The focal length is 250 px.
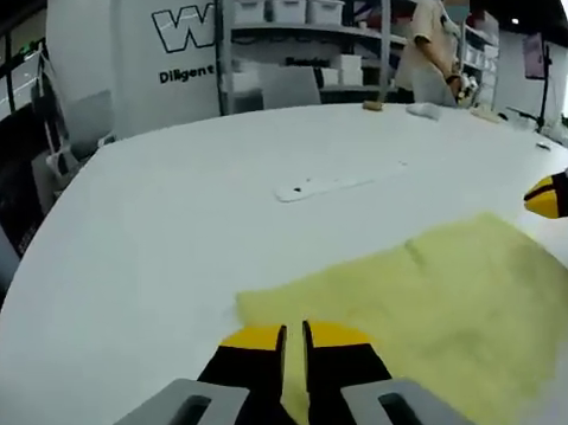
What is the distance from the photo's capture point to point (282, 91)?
5.420 ft

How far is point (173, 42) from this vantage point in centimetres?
175.1

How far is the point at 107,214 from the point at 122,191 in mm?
78

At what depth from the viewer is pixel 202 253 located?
26.1 centimetres

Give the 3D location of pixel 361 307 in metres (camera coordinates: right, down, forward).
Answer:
(0.063, 0.079, 0.190)

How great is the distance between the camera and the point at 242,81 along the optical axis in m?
1.646

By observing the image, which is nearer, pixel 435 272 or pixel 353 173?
pixel 435 272

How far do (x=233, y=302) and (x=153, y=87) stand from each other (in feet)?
7.853

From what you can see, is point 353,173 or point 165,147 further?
point 165,147

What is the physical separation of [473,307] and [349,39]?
119.90 inches

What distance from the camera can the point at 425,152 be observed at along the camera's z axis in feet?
1.643

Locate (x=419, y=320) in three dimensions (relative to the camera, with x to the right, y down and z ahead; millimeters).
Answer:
(109, 89, 170)

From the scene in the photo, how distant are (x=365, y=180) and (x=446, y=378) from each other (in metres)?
0.313

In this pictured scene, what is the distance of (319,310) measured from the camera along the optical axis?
193mm

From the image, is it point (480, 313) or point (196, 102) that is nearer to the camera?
point (480, 313)

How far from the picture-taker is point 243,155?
0.490 m

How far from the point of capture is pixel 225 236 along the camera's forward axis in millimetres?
286

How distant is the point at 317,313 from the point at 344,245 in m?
0.094

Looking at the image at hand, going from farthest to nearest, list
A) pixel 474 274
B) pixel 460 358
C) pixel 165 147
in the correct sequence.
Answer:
pixel 165 147 > pixel 474 274 > pixel 460 358

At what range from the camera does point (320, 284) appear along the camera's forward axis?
21.7cm

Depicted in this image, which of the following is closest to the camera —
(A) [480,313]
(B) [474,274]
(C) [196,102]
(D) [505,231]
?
(A) [480,313]

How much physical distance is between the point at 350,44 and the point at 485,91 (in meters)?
2.739

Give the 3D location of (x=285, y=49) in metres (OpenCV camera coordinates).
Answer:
(-0.009, -1.672, 2.184)
